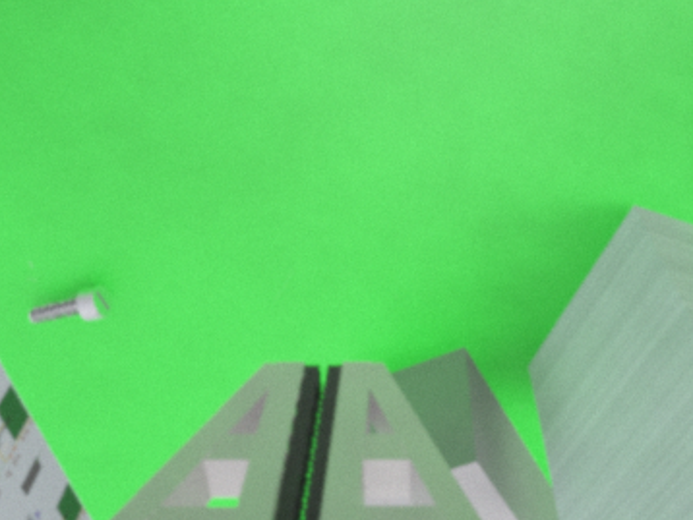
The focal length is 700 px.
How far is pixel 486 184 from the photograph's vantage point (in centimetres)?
20.8

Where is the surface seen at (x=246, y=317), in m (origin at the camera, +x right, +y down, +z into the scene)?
(-0.034, 0.020, 0.247)

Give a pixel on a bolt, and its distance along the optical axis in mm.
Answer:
(86, 304), 234 mm

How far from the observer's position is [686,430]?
15.8 cm

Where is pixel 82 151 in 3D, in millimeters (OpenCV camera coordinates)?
(-77, -32, 211)

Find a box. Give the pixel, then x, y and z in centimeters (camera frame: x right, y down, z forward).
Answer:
[688,449], at (7.9, 4.4, 15.6)

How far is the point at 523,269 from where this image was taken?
227 mm

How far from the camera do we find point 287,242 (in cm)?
22.6

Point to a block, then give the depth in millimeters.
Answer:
(488,474), 218 millimeters

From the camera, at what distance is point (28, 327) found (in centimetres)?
25.6

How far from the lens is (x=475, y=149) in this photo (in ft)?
0.659

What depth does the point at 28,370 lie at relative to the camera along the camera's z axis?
0.270 m

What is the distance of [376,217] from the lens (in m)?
0.218
